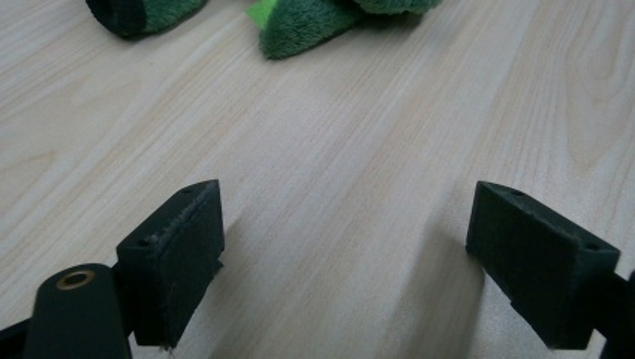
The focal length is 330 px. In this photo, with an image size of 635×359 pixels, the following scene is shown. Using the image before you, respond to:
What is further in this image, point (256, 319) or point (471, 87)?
point (471, 87)

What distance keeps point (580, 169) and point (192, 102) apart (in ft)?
0.492

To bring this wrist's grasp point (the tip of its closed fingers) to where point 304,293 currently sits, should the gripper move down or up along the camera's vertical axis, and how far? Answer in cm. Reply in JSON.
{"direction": "down", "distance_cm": 2.7}

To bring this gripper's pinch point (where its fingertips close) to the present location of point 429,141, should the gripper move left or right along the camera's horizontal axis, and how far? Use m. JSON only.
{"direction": "right", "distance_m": 0.033}

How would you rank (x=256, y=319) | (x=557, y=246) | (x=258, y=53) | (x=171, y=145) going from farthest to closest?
1. (x=258, y=53)
2. (x=171, y=145)
3. (x=256, y=319)
4. (x=557, y=246)

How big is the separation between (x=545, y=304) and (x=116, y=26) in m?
0.177

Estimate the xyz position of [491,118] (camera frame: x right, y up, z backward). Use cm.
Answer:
(6.9, 2.4, -12.8)

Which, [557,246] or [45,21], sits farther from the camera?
[45,21]

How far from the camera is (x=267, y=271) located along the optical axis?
0.100m

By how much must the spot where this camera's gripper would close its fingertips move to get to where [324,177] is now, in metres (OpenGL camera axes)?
(-0.007, 0.008, -0.002)

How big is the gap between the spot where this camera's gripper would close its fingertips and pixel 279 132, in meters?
0.037

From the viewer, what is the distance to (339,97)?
0.437 ft

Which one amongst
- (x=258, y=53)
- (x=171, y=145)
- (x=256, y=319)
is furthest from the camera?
(x=258, y=53)

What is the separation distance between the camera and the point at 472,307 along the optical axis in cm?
9.6

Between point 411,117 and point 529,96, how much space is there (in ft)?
0.171

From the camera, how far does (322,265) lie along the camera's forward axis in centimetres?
10.1

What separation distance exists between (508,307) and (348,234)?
2.04 inches

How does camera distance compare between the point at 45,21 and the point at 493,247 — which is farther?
the point at 45,21

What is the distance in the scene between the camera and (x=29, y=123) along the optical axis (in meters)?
0.127

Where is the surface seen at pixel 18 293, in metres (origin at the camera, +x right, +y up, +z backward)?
(-0.090, -0.034, -0.097)

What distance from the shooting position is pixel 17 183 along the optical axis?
11.4 centimetres

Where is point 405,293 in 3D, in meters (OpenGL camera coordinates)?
(0.026, -0.034, -0.097)

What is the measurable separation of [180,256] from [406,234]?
0.228ft

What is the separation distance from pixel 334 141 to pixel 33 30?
0.507 feet

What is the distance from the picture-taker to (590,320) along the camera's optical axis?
6.0cm

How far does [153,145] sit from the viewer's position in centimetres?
12.2

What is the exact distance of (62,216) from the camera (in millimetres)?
109
